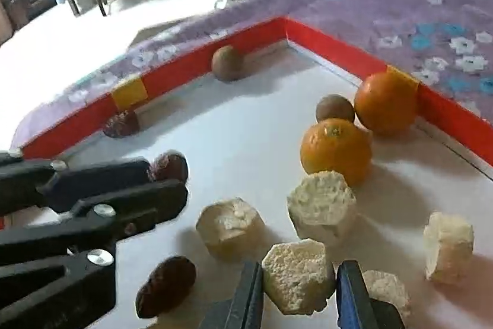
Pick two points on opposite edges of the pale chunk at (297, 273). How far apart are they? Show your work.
Actual span: about 2.4 cm
Edge pixels: (294, 242), (303, 315)
Span in the image = sqrt((303 - 294)^2 + (315 - 242)^2) = 74 px
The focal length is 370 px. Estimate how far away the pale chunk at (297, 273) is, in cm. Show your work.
Depth = focal length * actual span / span in the image = 370 * 2.4 / 74 = 12.0 cm
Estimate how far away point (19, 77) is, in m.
2.134
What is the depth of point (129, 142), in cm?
22.9
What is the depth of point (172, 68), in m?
0.245
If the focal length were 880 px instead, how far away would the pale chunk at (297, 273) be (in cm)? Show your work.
Depth = focal length * actual span / span in the image = 880 * 2.4 / 74 = 28.5 cm
